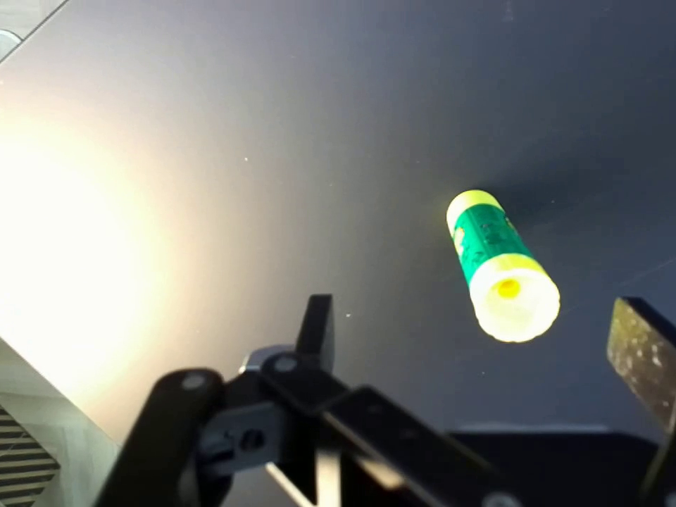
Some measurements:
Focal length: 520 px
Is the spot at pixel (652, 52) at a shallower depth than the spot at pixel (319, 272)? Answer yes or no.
Yes.
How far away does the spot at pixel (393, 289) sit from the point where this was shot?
31.8 centimetres.
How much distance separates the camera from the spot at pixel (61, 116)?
29.8 centimetres.
